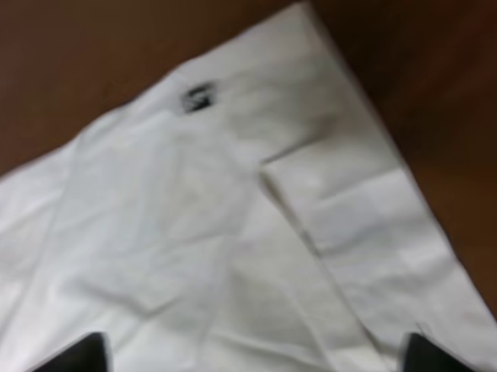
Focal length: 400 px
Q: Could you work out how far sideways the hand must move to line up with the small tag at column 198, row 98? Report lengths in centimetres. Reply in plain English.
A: The lateral move that lines the hand up with the small tag at column 198, row 98 is 3.6 centimetres to the left.
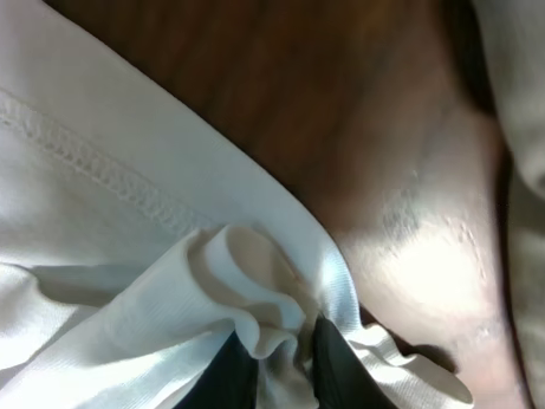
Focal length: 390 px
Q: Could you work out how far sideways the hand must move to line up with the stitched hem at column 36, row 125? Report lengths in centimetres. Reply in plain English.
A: The lateral move that lines the hand up with the stitched hem at column 36, row 125 is 5.0 centimetres to the left.
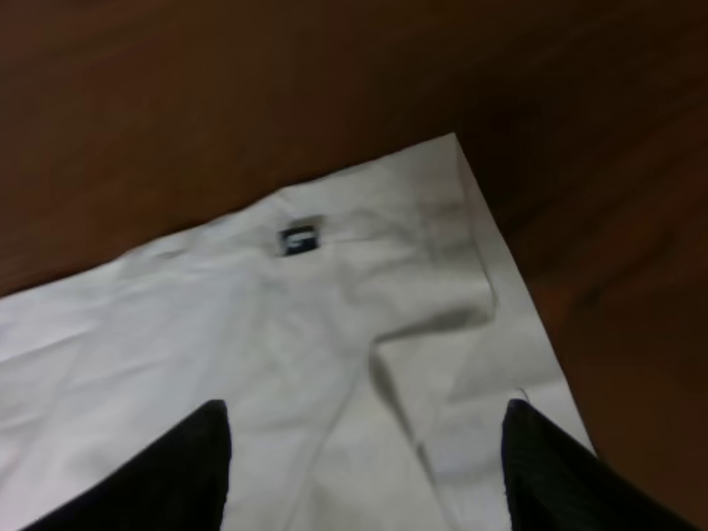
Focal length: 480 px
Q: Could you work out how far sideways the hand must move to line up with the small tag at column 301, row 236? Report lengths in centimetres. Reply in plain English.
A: The lateral move that lines the hand up with the small tag at column 301, row 236 is 3.0 centimetres to the left.
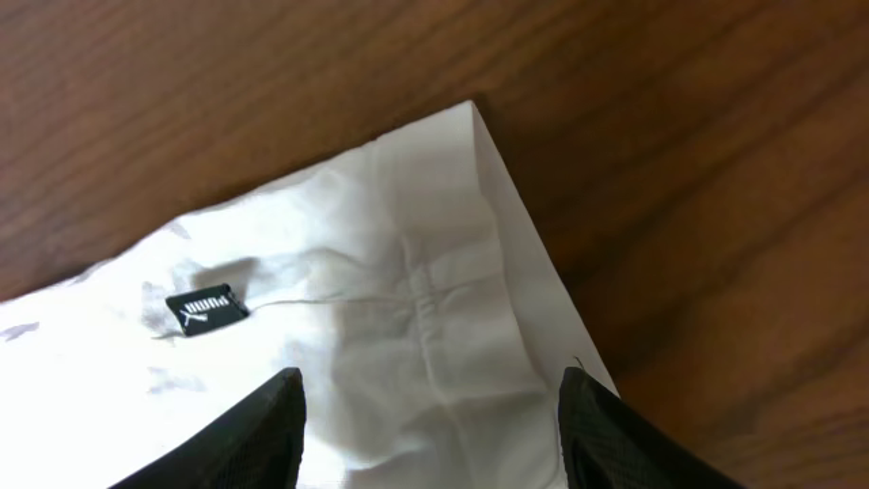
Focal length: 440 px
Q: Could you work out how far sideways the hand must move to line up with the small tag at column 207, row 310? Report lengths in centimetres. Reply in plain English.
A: The lateral move that lines the hand up with the small tag at column 207, row 310 is 5.8 centimetres to the left.
